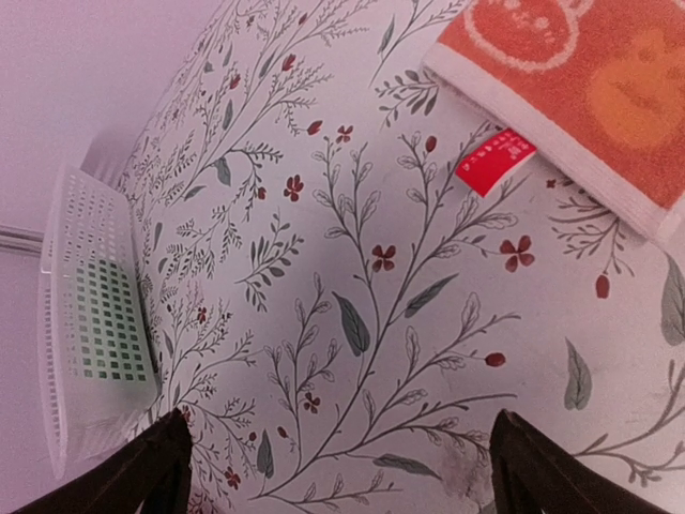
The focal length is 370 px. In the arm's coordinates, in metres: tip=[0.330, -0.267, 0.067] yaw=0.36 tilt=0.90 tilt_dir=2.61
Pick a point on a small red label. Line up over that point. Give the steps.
Small red label: pixel (496, 160)
Where the gripper would land: (434, 399)
Error right in the picture ≈ 0.039 m
Error up in the picture ≈ 0.088 m
Picture right, in the arm's axes = (cos(yaw), sin(yaw)) = (cos(0.36), sin(0.36)) = (0.936, 0.352)
Picture up, in the arm's axes = (-sin(yaw), cos(yaw)) = (-0.352, 0.936)
Move = error right × picture right + error up × picture up = 0.039 × (0.936, 0.352) + 0.088 × (-0.352, 0.936) = (0.006, 0.096) m
Target = tip + move = (0.330, -0.267) + (0.006, 0.096) = (0.336, -0.171) m
Distance to move = √(0.006² + 0.096²) = 0.096 m
Lined up before the move (within 0.02 m)? 0.096 ≥ 0.02, so no
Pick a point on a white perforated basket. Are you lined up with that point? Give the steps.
White perforated basket: pixel (99, 384)
Where the gripper would land: (434, 399)
Error right in the picture ≈ -0.254 m
Error up in the picture ≈ -0.023 m (measured parallel to the ground, though from here the point appears above the landing spot)
Picture right, in the arm's axes = (cos(yaw), sin(yaw)) = (cos(0.36), sin(0.36)) = (0.936, 0.352)
Picture up, in the arm's axes = (-sin(yaw), cos(yaw)) = (-0.352, 0.936)
Move = error right × picture right + error up × picture up = -0.254 × (0.936, 0.352) + (-0.023) × (-0.352, 0.936) = (-0.230, -0.111) m
Target = tip + move = (0.330, -0.267) + (-0.230, -0.111) = (0.100, -0.378) m
Distance to move = √((-0.230)² + (-0.111)²) = 0.255 m
Lined up (within 0.02 m)? 0.255 ≥ 0.02, so no
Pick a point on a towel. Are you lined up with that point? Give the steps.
Towel: pixel (583, 75)
Where the gripper would land: (434, 399)
Error right in the picture ≈ 0.081 m
Error up in the picture ≈ 0.120 m
Picture right, in the arm's axes = (cos(yaw), sin(yaw)) = (cos(0.36), sin(0.36)) = (0.936, 0.352)
Picture up, in the arm's axes = (-sin(yaw), cos(yaw)) = (-0.352, 0.936)
Move = error right × picture right + error up × picture up = 0.081 × (0.936, 0.352) + 0.120 × (-0.352, 0.936) = (0.034, 0.141) m
Target = tip + move = (0.330, -0.267) + (0.034, 0.141) = (0.364, -0.126) m
Distance to move = √(0.034² + 0.141²) = 0.145 m
Lined up (within 0.02 m)? 0.145 ≥ 0.02, so no
